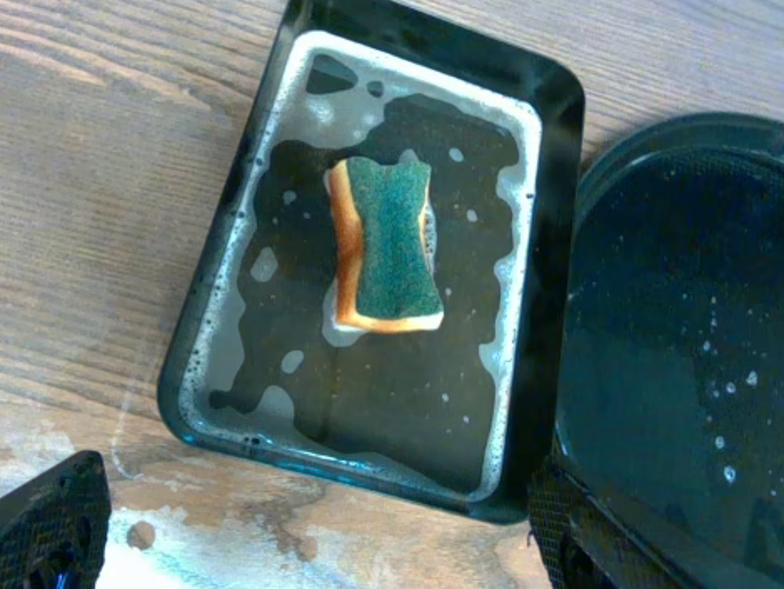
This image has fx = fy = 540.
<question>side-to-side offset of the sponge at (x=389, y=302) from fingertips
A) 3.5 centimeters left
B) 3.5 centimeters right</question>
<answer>B</answer>
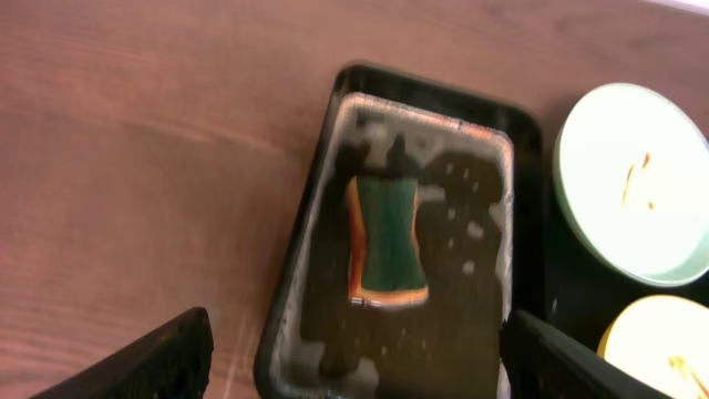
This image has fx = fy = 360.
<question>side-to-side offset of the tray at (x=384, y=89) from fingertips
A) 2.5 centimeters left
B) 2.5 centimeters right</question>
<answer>B</answer>
